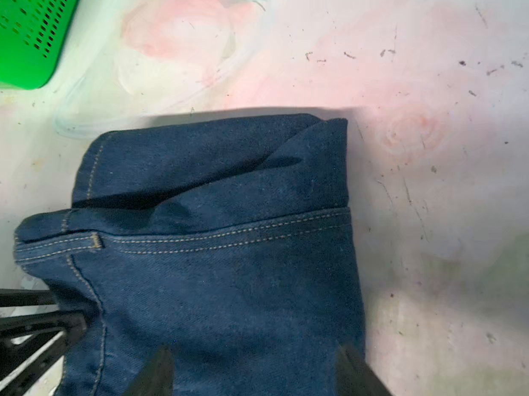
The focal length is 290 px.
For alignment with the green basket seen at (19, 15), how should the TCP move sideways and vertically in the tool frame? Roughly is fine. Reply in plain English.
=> Correction is 248 millimeters to the left and 107 millimeters up.
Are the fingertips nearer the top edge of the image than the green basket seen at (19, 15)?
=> No.
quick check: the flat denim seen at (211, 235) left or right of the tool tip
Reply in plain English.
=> That's left.
